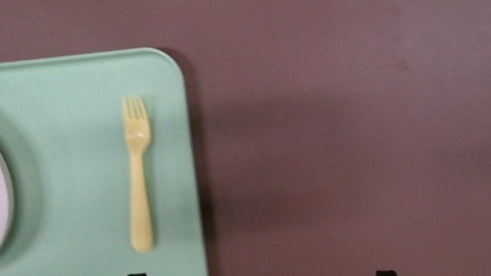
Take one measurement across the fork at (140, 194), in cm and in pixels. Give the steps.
True span: about 15.9 cm
Edge pixels: (135, 96), (144, 252)
Span in the image = sqrt((144 - 135)^2 + (252 - 96)^2) = 156 px
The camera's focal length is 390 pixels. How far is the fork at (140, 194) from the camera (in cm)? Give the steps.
Depth = focal length * true span / span in the image = 390 * 15.9 / 156 = 39.8 cm
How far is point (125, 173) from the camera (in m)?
0.389
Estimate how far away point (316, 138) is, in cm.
36.3
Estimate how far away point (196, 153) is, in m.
0.380
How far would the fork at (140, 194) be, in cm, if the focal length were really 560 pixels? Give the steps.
Depth = focal length * true span / span in the image = 560 * 15.9 / 156 = 57.1 cm
